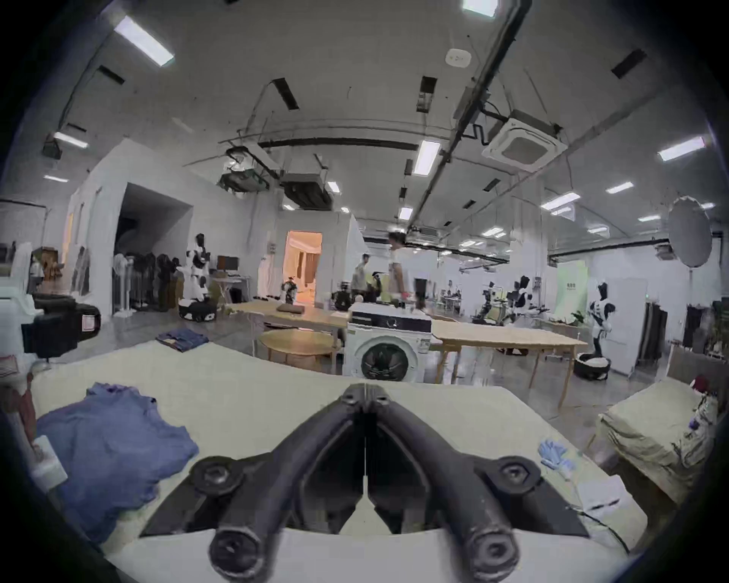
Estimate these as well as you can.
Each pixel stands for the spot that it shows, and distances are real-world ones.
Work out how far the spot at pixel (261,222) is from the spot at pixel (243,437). 6.32 metres
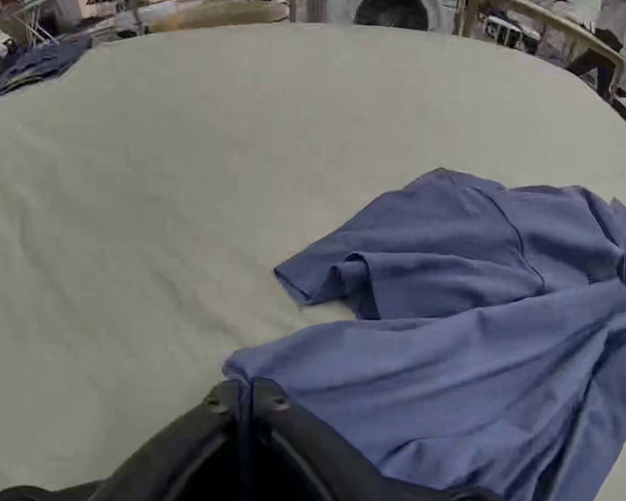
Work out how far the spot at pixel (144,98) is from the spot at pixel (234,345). 0.42 metres
